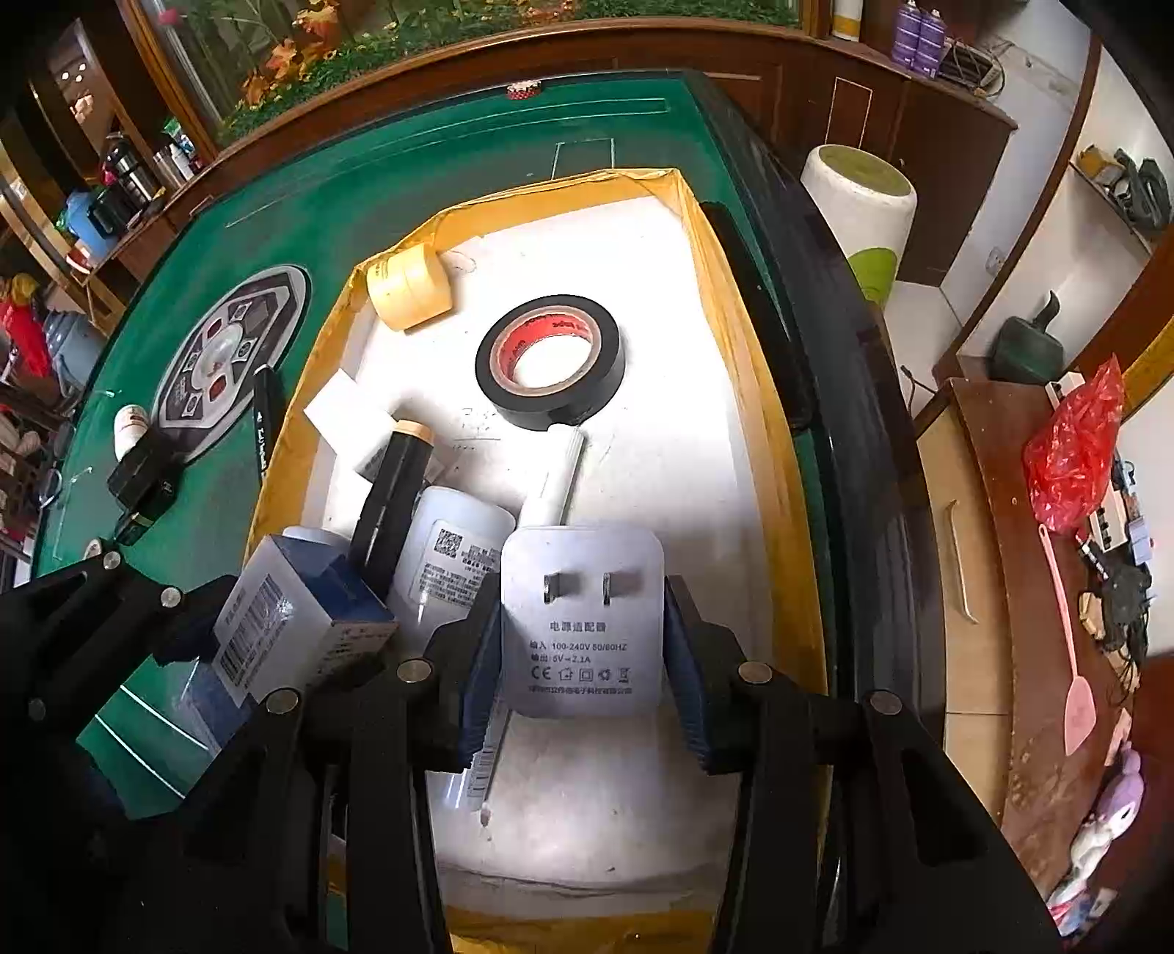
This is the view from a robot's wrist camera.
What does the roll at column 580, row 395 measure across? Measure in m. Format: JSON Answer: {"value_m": 0.060}
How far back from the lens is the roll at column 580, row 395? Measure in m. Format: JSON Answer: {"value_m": 0.166}
